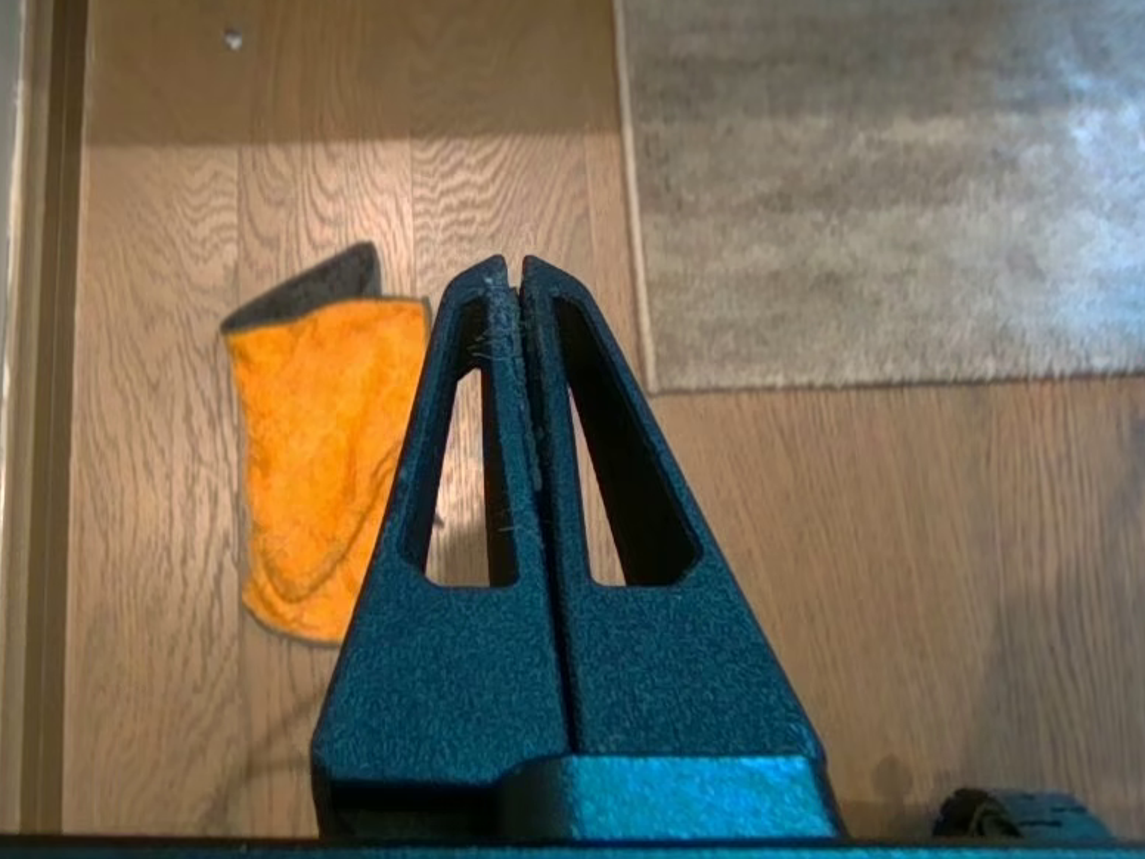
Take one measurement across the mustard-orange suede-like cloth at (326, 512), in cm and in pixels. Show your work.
Actual size: about 22.6 cm
Edge pixels: (326, 306), (326, 641)
Apparent size = 641 - 306 = 335 px
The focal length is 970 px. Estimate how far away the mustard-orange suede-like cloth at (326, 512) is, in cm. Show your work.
Depth = focal length * actual size / apparent size = 970 * 22.6 / 335 = 65.4 cm
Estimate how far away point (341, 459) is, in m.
0.653
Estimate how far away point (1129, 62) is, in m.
0.701
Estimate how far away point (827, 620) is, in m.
0.644
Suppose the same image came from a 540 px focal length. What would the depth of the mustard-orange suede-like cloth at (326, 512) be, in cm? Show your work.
Depth = focal length * actual size / apparent size = 540 * 22.6 / 335 = 36.4 cm
